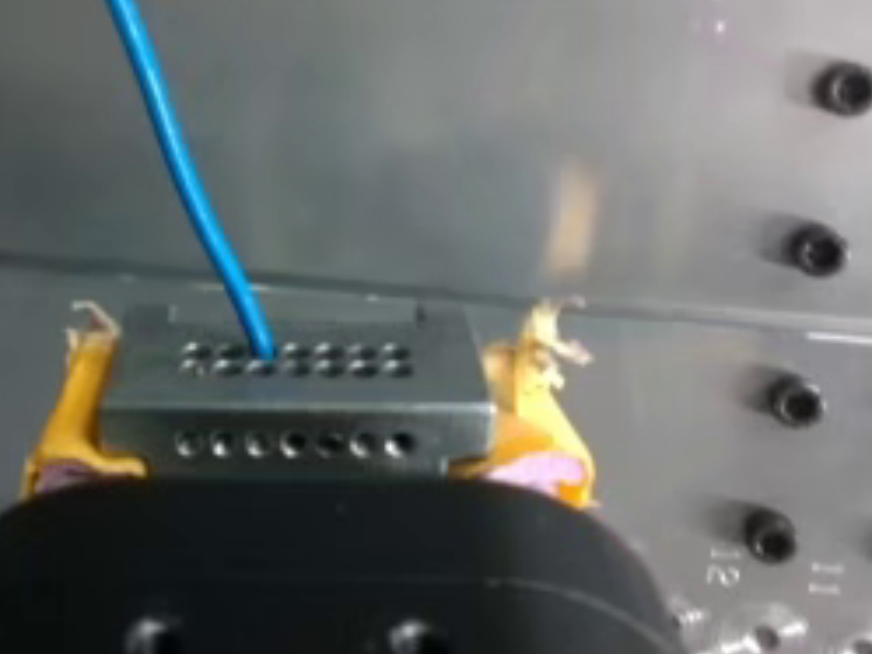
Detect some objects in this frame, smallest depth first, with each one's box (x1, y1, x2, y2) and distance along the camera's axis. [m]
1. black bolt: [784, 224, 851, 276], 0.203 m
2. black bolt: [767, 374, 826, 427], 0.211 m
3. black bolt: [742, 507, 798, 563], 0.217 m

